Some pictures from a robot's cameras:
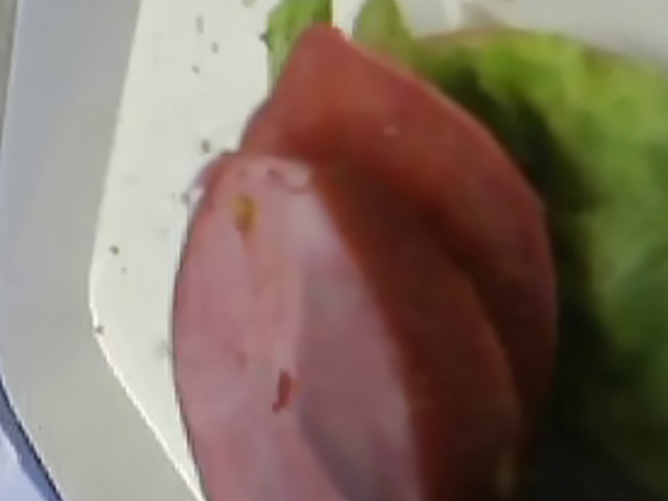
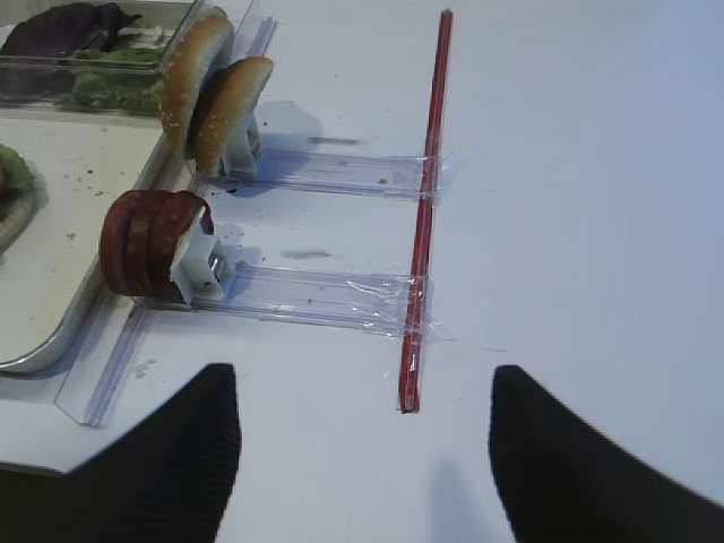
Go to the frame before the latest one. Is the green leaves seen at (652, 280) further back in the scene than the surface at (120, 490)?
Nope.
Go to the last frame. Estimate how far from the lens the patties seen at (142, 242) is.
30.1 cm.
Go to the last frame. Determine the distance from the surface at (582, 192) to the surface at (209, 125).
25.4 cm.
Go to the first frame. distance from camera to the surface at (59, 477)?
27.0 cm.
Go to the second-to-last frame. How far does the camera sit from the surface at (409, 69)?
14.5 cm.
